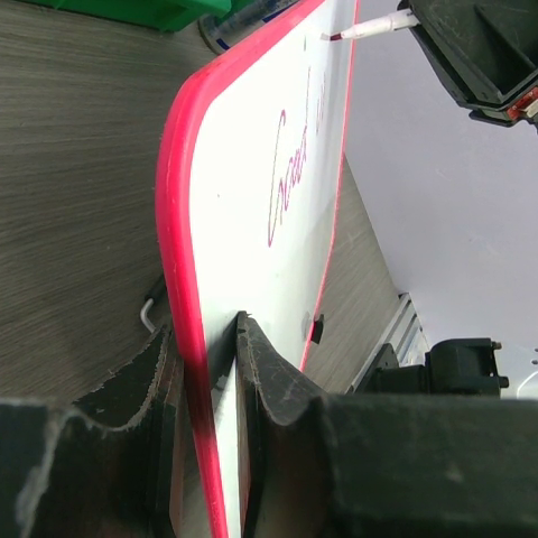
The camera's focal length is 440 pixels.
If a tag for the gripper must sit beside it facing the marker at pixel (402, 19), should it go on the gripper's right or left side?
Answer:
right
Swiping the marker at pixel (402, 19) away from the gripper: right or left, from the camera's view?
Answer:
right
